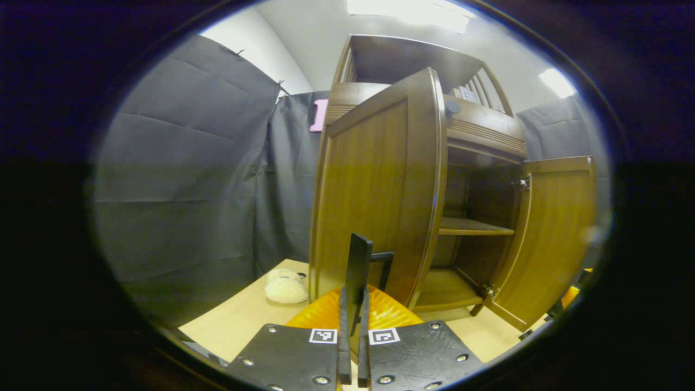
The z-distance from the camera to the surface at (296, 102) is 40.2 inches.
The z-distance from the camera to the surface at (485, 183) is 19.0 inches.
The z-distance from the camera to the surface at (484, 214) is 18.7 inches.
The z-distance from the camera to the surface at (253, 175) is 40.5 inches.
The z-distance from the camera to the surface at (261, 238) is 41.8 inches.
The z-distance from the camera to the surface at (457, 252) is 24.0 inches.
